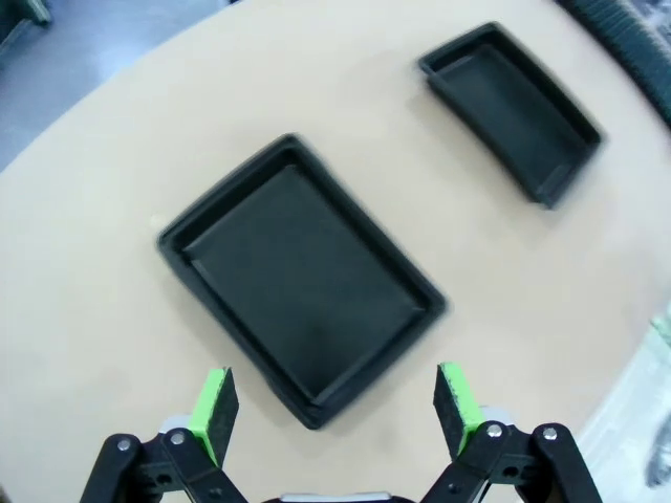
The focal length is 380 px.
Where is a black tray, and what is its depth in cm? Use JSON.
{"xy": [306, 283], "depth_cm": 29.7}
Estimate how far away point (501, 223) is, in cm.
32.4
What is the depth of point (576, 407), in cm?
29.6
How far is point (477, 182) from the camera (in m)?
0.330
